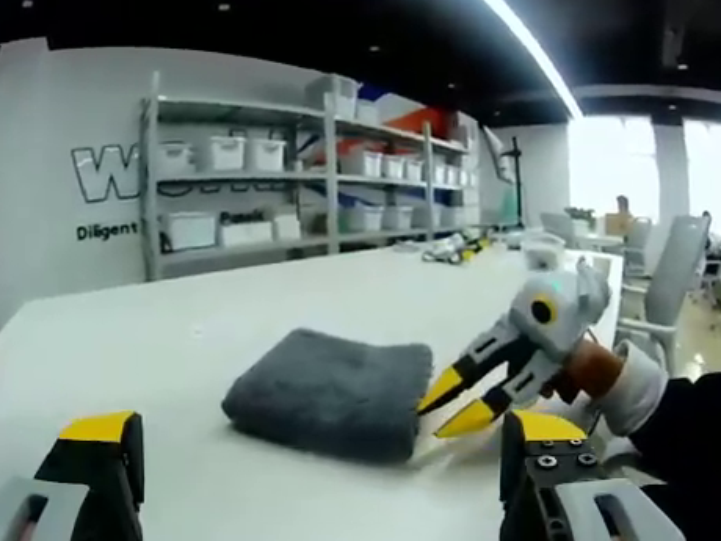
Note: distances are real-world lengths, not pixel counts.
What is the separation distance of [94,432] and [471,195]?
5.55 meters

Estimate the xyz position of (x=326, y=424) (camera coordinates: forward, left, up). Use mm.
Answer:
(269, 27, -135)

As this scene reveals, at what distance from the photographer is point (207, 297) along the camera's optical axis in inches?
32.03

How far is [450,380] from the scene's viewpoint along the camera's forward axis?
0.902 ft

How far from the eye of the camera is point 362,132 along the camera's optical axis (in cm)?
348.8

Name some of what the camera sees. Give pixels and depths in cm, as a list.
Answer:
- folded grey towel (318,392): 31.0 cm
- white table (123,352): 44.2 cm

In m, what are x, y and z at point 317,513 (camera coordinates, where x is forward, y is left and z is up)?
(0.200, 0.026, -0.183)

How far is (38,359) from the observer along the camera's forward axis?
352mm

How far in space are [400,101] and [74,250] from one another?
4594 mm

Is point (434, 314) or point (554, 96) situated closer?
point (434, 314)

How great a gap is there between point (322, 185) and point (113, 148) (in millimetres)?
2227

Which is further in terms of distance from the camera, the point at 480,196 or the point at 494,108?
the point at 480,196

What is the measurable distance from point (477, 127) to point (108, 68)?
551.6cm

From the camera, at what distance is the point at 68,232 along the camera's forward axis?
6.173 feet

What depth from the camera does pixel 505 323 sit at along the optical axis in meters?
0.30

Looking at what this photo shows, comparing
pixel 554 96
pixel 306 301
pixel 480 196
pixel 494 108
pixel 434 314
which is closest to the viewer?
pixel 434 314

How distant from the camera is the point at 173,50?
2253 mm

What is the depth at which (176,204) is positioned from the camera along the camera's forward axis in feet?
8.41
